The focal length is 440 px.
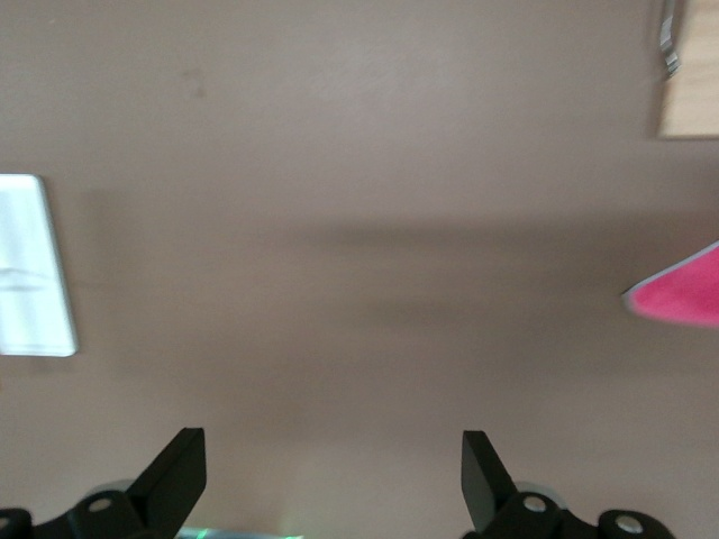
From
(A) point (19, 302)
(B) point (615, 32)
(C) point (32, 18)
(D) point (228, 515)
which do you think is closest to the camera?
(B) point (615, 32)

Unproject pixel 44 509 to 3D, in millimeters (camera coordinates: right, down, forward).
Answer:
(-498, 367, 676)

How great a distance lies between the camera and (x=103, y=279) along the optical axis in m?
0.56

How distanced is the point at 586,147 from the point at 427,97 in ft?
0.60

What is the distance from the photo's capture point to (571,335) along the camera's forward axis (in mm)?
533

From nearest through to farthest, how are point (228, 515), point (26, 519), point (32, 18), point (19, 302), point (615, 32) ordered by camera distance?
1. point (26, 519)
2. point (615, 32)
3. point (32, 18)
4. point (19, 302)
5. point (228, 515)

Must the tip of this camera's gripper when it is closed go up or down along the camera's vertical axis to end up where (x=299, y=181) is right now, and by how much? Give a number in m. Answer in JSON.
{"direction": "up", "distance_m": 0.169}

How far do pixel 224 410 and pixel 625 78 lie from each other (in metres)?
0.63

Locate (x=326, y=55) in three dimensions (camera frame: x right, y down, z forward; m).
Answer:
(-0.039, -0.233, 0.461)

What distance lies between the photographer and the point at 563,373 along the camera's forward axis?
0.55 meters

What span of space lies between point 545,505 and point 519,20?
47.5 centimetres

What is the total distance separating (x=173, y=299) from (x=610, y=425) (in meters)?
0.59

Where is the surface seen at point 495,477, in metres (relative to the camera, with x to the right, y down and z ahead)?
(0.036, 0.055, 0.118)

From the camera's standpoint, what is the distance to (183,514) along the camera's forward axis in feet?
0.43

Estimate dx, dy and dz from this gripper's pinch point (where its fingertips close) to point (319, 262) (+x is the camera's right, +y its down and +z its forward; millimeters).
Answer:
(-42, -77, 364)

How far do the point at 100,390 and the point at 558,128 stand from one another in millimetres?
675

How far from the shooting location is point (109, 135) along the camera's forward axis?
0.50 metres

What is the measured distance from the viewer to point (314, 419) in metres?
0.59

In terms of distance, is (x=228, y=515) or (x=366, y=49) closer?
(x=366, y=49)

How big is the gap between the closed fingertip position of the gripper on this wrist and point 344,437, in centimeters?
46.5

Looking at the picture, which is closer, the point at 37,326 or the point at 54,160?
the point at 54,160

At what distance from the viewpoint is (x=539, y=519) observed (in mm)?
98

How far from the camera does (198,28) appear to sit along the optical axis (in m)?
0.46

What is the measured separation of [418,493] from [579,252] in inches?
15.64

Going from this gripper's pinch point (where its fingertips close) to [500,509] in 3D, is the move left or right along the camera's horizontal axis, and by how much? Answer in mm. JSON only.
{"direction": "right", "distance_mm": 45}

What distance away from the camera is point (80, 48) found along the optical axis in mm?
476

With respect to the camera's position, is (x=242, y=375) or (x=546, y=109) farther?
(x=242, y=375)
